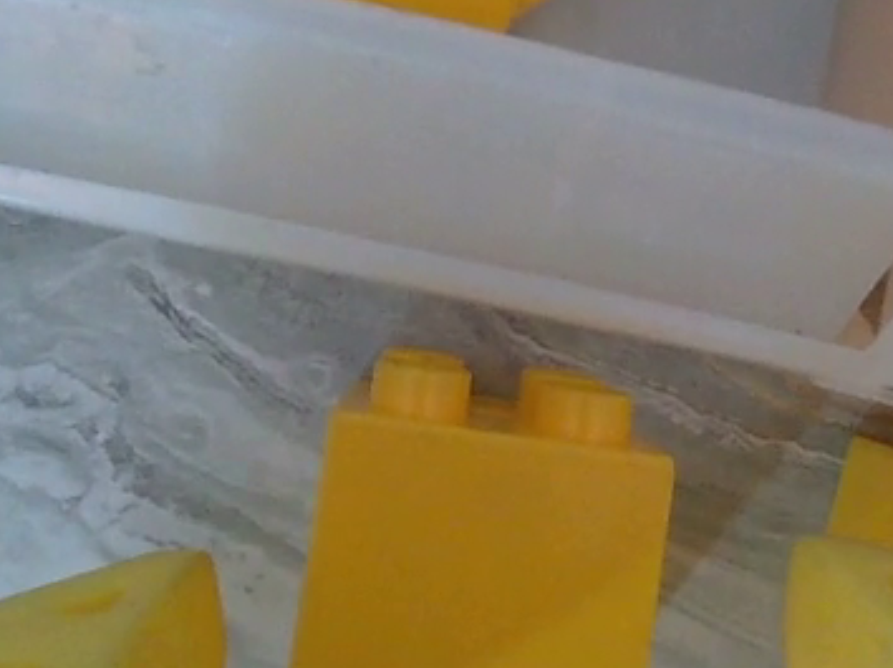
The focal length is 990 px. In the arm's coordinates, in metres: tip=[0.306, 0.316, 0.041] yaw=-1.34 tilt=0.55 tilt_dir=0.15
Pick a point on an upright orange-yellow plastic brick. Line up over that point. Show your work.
Upright orange-yellow plastic brick: pixel (485, 598)
Going straight down, the gripper lands at: (504, 593)
Gap right in the image: about -0.003 m
Gap up in the image: about 0.002 m
Image right, in the arm's axes = (cos(yaw), sin(yaw)) = (cos(-1.34), sin(-1.34)) = (0.229, -0.973)
Image up, in the arm's axes = (-sin(yaw), cos(yaw)) = (0.973, 0.229)
Move = gap right * image right + gap up * image up = -0.003 * (0.229, -0.973) + 0.002 * (0.973, 0.229) = (0.001, 0.003) m
New position = tip + move = (0.306, 0.316) + (0.001, 0.003) = (0.307, 0.319) m
Distance to move = sqrt(0.001^2 + 0.003^2) = 0.003 m
Lined up before moving (within 0.02 m)? 0.003 < 0.02, so yes
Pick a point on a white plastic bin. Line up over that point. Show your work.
White plastic bin: pixel (364, 157)
Going straight down, the gripper lands at: (504, 593)
Gap right in the image: about -0.012 m
Gap up in the image: about 0.040 m
Image right, in the arm's axes = (cos(yaw), sin(yaw)) = (cos(-1.34), sin(-1.34)) = (0.229, -0.973)
Image up, in the arm's axes = (-sin(yaw), cos(yaw)) = (0.973, 0.229)
Move = gap right * image right + gap up * image up = -0.012 * (0.229, -0.973) + 0.040 * (0.973, 0.229) = (0.036, 0.021) m
New position = tip + move = (0.306, 0.316) + (0.036, 0.021) = (0.342, 0.337) m
Distance to move = sqrt(0.036^2 + 0.021^2) = 0.042 m
Lined up before moving (within 0.02 m)? 0.042 >= 0.02, so no
